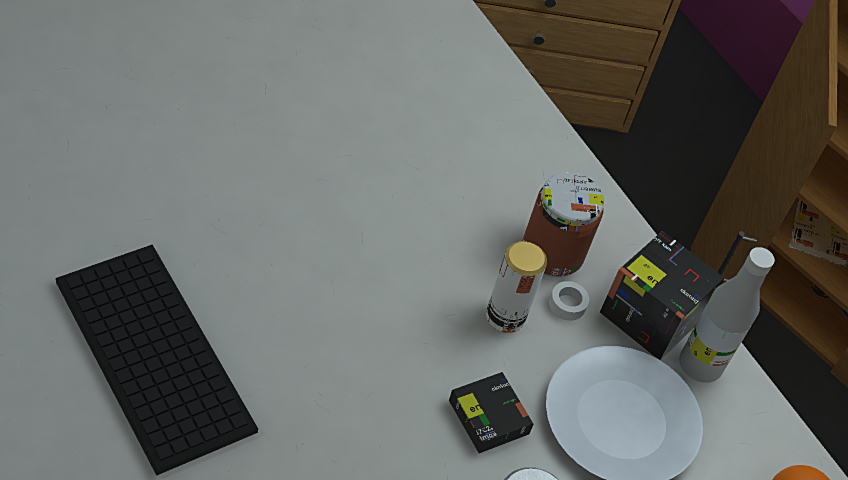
Checking: how far is the box near 490,412 from my camera right now?
a: 10.1 feet b: 18.3 feet c: 5.5 feet d: 33.4 feet
c
I need to know if the can near 516,286 is closer than 7.9 feet to the camera.
a: Yes b: No
a
How far from the camera would you say the bottle near 726,320 is?
a: 19.0 feet b: 10.3 feet c: 5.6 feet d: 35.2 feet
c
